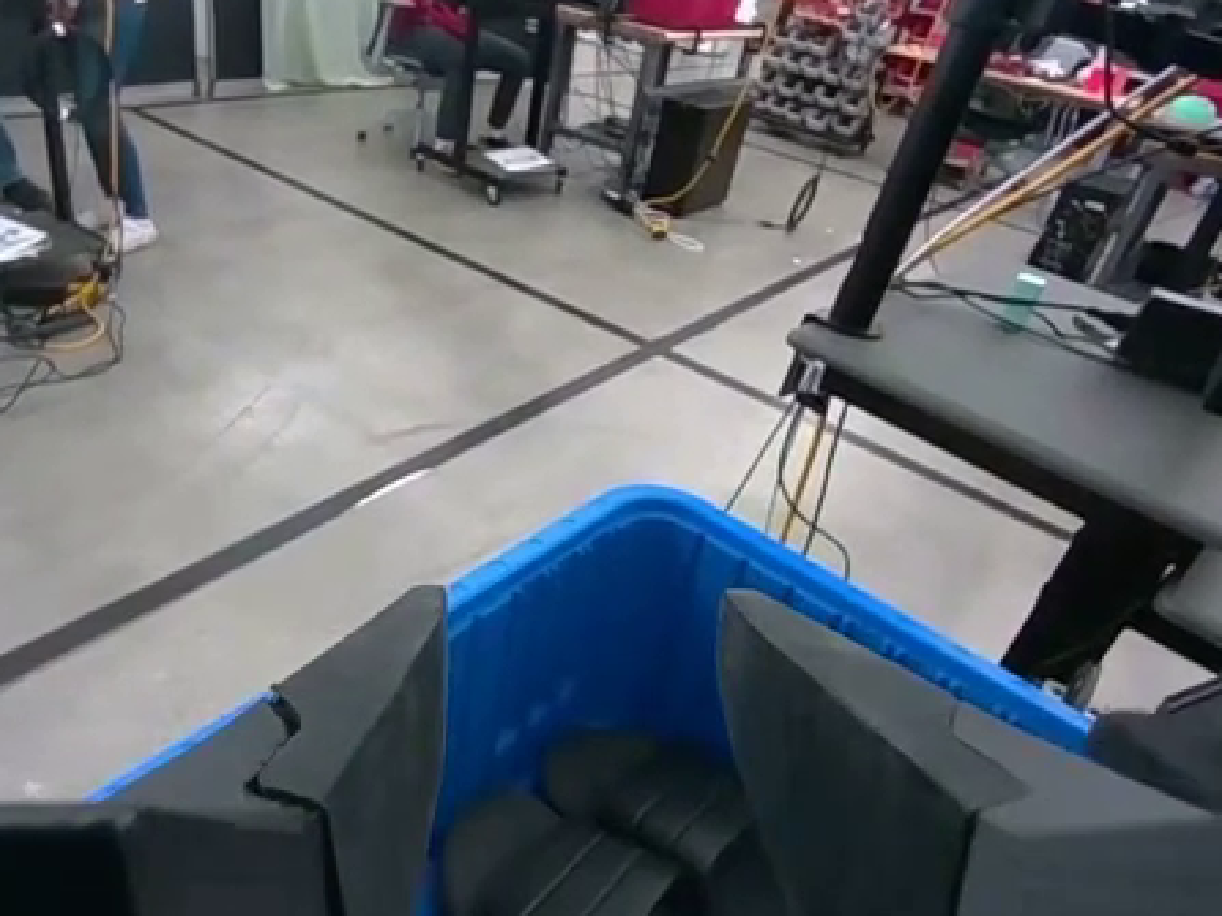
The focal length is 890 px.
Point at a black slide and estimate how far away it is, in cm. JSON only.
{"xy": [556, 890], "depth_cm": 50.9}
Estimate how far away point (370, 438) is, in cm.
266.0
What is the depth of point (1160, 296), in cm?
103.6
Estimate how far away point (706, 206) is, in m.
5.236
